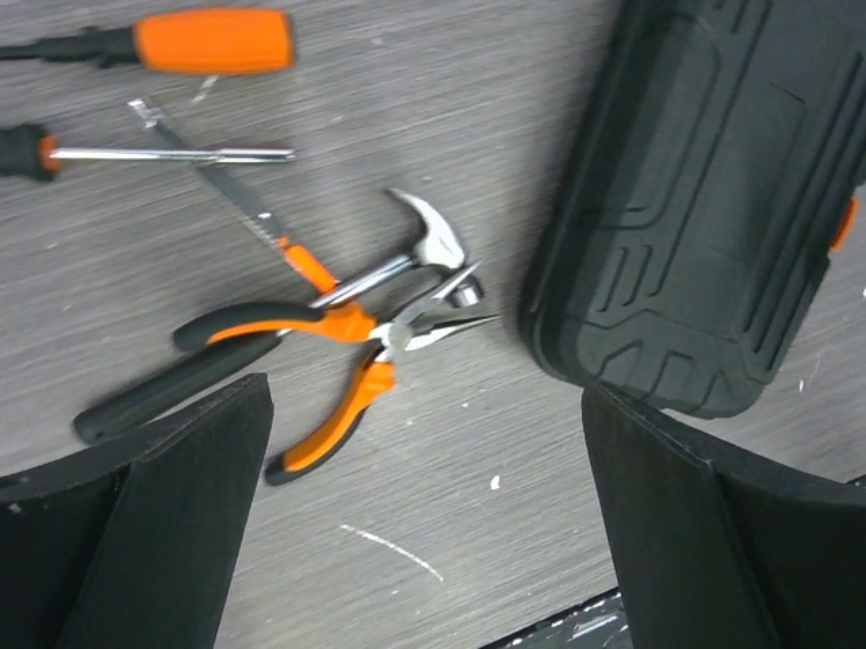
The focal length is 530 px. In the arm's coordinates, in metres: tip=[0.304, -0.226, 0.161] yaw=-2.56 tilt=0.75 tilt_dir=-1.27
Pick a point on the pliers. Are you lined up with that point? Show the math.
Pliers: pixel (344, 323)
Going straight down, the gripper lands at: (366, 321)
Error right in the image ≈ -0.011 m
Error up in the image ≈ -0.001 m
Image right, in the arm's axes = (cos(yaw), sin(yaw)) = (cos(-2.56), sin(-2.56)) = (-0.836, -0.549)
Image up, in the arm's axes = (-sin(yaw), cos(yaw)) = (0.549, -0.836)
Move = error right * image right + error up * image up = -0.011 * (-0.836, -0.549) + (-0.001) * (0.549, -0.836) = (0.009, 0.007) m
Target = tip + move = (0.304, -0.226) + (0.009, 0.007) = (0.313, -0.219) m
Length of the move = sqrt(0.009^2 + 0.007^2) = 0.011 m
Lined up (within 0.02 m)? 0.011 < 0.02, so yes
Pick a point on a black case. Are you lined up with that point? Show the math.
Black case: pixel (713, 172)
Going straight down, the gripper lands at: (366, 321)
Error right in the image ≈ 0.157 m
Error up in the image ≈ 0.074 m
Image right, in the arm's axes = (cos(yaw), sin(yaw)) = (cos(-2.56), sin(-2.56)) = (-0.836, -0.549)
Image up, in the arm's axes = (-sin(yaw), cos(yaw)) = (0.549, -0.836)
Move = error right * image right + error up * image up = 0.157 * (-0.836, -0.549) + 0.074 * (0.549, -0.836) = (-0.091, -0.148) m
Target = tip + move = (0.304, -0.226) + (-0.091, -0.148) = (0.213, -0.374) m
Length of the move = sqrt((-0.091)^2 + (-0.148)^2) = 0.174 m
Lined up (within 0.02 m)? 0.174 >= 0.02, so no
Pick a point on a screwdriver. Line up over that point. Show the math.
Screwdriver: pixel (194, 41)
Going straight down, the gripper lands at: (366, 321)
Error right in the image ≈ -0.074 m
Error up in the image ≈ 0.123 m
Image right, in the arm's axes = (cos(yaw), sin(yaw)) = (cos(-2.56), sin(-2.56)) = (-0.836, -0.549)
Image up, in the arm's axes = (-sin(yaw), cos(yaw)) = (0.549, -0.836)
Move = error right * image right + error up * image up = -0.074 * (-0.836, -0.549) + 0.123 * (0.549, -0.836) = (0.129, -0.062) m
Target = tip + move = (0.304, -0.226) + (0.129, -0.062) = (0.433, -0.288) m
Length of the move = sqrt(0.129^2 + (-0.062)^2) = 0.143 m
Lined up already (within 0.02 m)? 0.143 >= 0.02, so no
